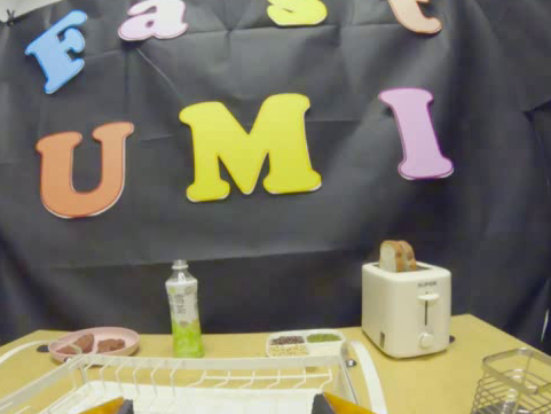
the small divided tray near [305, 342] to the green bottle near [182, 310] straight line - 25.0 centimetres
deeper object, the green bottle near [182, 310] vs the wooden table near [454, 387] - The green bottle
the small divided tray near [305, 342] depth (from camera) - 67.6 centimetres
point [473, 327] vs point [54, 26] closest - Point [473, 327]
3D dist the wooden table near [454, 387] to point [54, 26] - 157.2 centimetres
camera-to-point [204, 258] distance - 93.5 centimetres
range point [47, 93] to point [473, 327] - 140.9 centimetres
